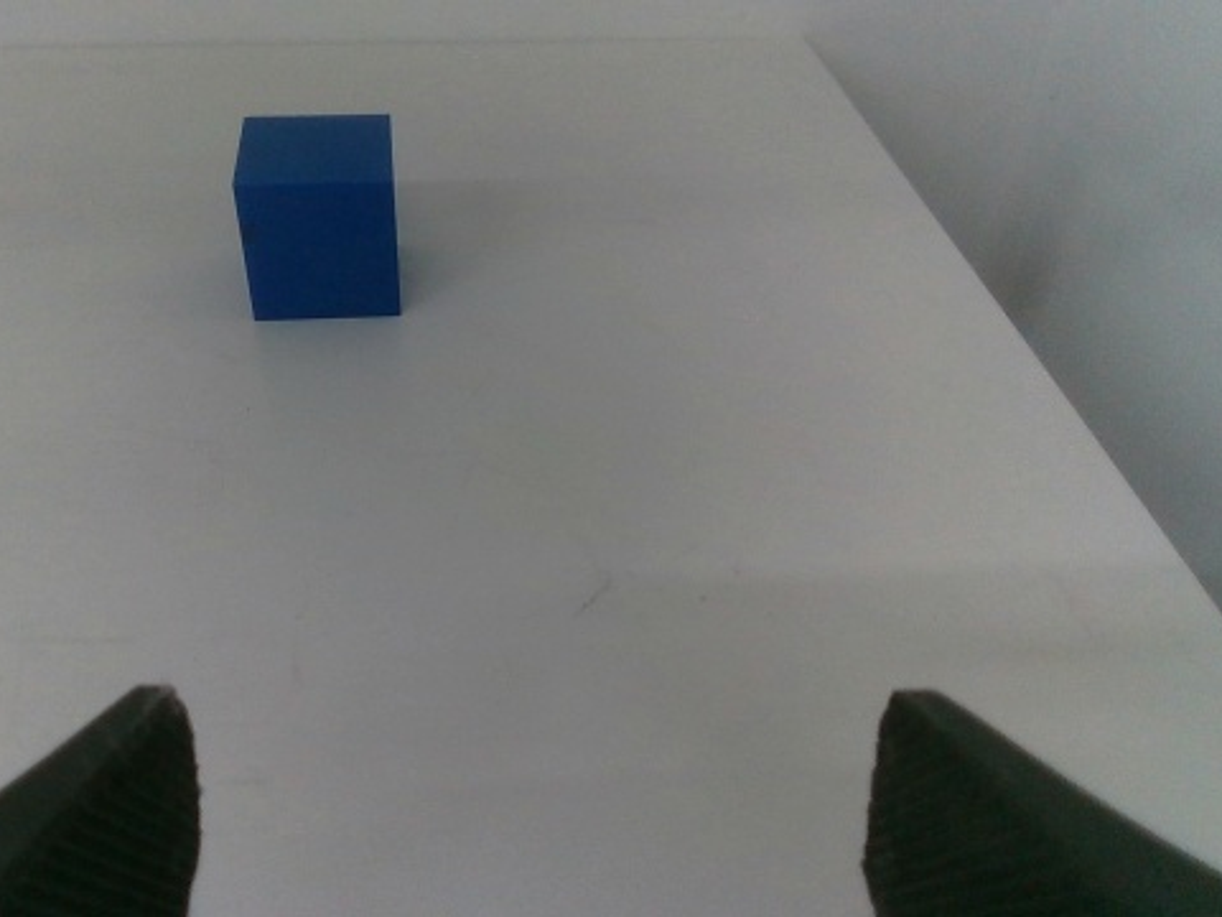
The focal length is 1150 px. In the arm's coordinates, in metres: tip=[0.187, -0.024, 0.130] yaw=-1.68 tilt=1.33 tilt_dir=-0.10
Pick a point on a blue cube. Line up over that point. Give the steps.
Blue cube: at (319, 217)
Spot straight below the gripper: below the image
Gap right in the image: about -0.059 m
Gap up in the image: about 0.270 m
Image right, in the arm's axes = (cos(yaw), sin(yaw)) = (cos(-1.68), sin(-1.68)) = (-0.109, -0.994)
Image up, in the arm's axes = (-sin(yaw), cos(yaw)) = (0.994, -0.109)
Move = gap right * image right + gap up * image up = -0.059 * (-0.109, -0.994) + 0.270 * (0.994, -0.109) = (0.275, 0.029) m
New position = tip + move = (0.187, -0.024) + (0.275, 0.029) = (0.462, 0.005) m
Distance to move = sqrt(0.275^2 + 0.029^2) = 0.277 m
Already lined up (within 0.02 m)? 0.277 >= 0.02, so no
